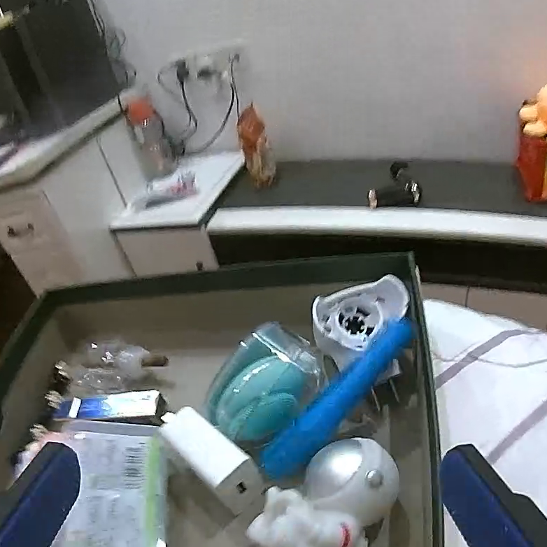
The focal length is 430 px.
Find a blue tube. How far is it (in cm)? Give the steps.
Position in the image: (336, 400)
Edges: (266, 475), (414, 324)
Apparent size = sqrt((414 - 266)^2 + (475 - 324)^2) = 211 px
Physical size: about 11.0 cm
Depth = focal length * physical size / apparent size = 430 * 11.0 / 211 = 22.4 cm
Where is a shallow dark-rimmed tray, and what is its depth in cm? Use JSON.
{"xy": [430, 407], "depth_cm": 17.9}
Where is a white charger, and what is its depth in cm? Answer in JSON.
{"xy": [206, 459], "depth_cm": 19.7}
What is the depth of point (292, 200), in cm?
105.7
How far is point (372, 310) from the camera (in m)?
0.24
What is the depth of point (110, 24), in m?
1.04
